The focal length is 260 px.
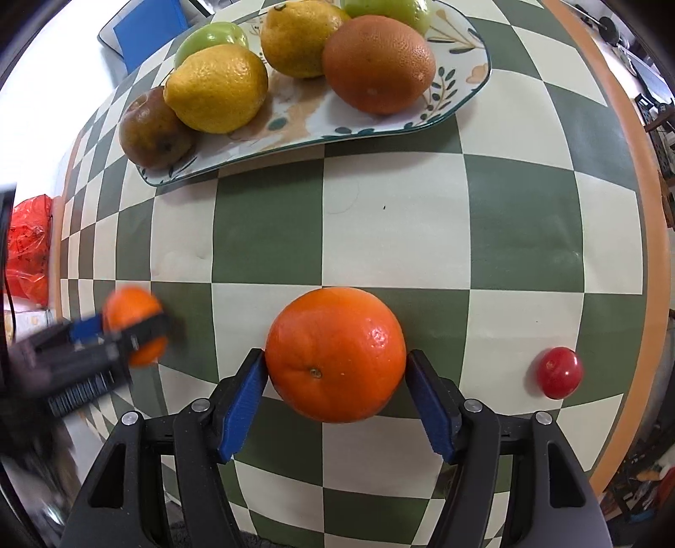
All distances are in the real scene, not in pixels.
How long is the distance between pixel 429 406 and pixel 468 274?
0.074m

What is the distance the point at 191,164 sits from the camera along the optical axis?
14.9cm

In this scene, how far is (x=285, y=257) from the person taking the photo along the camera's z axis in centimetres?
14.9

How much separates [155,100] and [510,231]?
0.231m

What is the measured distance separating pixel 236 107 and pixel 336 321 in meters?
0.126

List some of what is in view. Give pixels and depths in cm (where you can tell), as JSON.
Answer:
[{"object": "small red cherry tomato", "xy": [559, 371]}, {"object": "red plastic bag", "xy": [30, 248]}, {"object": "brownish apple", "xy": [153, 128], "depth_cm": 11.2}, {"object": "large orange fruit", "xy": [378, 63]}, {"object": "patterned plate", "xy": [294, 130], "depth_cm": 13.0}]

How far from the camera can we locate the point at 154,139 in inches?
4.62

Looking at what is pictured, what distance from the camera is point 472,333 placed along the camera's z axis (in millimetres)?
123

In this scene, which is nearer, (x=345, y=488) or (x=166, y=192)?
(x=345, y=488)

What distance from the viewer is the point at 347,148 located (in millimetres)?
135

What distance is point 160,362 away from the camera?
0.616ft

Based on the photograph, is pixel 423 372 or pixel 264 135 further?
pixel 264 135

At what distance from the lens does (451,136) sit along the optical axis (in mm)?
119

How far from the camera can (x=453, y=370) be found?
12.6cm

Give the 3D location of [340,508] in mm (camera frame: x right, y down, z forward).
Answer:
(4, 176, 149)

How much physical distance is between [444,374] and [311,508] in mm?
160

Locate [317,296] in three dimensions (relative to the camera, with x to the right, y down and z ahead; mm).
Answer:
(-7, 4, 104)
